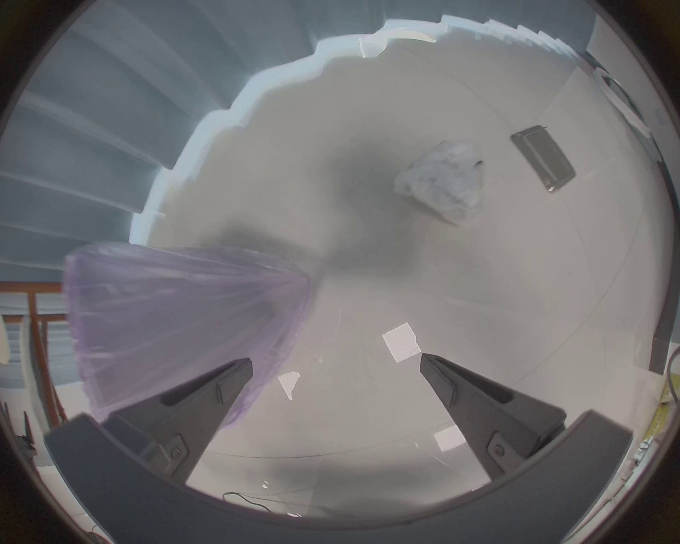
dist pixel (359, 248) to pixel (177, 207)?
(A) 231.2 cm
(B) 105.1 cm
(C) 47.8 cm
(C)
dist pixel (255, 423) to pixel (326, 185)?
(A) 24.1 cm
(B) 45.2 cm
(B)
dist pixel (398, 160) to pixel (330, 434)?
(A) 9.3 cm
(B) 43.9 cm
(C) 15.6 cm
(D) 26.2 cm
(B)
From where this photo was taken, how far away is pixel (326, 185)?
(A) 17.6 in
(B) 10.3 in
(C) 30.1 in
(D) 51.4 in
(B)
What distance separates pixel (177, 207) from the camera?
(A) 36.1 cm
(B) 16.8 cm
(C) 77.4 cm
(A)
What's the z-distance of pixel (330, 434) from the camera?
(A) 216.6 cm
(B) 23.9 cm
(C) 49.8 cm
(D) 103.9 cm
(B)
